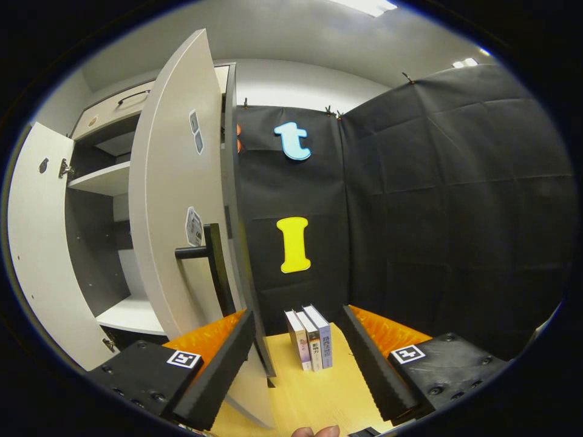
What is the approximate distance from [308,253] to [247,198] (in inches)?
18.31

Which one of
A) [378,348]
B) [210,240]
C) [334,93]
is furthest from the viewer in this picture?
[334,93]

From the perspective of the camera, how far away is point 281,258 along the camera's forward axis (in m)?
0.994

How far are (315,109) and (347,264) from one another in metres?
1.191

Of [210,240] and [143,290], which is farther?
[143,290]

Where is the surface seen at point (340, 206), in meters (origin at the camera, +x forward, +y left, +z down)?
(1.109, -0.285, -0.083)

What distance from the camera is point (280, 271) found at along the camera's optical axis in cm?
98.9

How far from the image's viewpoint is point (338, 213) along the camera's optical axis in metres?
1.104

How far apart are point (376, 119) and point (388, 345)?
3.743 feet

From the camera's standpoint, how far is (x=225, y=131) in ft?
1.121

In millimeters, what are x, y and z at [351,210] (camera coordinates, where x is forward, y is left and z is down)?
(1097, -348, -55)

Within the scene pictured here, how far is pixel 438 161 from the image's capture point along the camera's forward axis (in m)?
0.606

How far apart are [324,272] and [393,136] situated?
2.996 ft

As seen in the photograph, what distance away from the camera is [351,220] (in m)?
1.092

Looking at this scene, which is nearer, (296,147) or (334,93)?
(296,147)

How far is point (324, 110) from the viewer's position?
3.904 ft

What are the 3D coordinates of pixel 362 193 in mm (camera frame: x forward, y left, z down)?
(1017, -393, -155)

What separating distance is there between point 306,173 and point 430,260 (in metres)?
0.810

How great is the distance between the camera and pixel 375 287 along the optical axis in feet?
3.091

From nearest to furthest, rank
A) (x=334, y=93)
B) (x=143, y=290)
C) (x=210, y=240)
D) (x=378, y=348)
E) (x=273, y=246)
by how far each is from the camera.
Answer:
(x=378, y=348), (x=210, y=240), (x=143, y=290), (x=273, y=246), (x=334, y=93)

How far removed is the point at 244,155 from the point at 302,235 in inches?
22.74

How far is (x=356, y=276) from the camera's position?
106.0cm
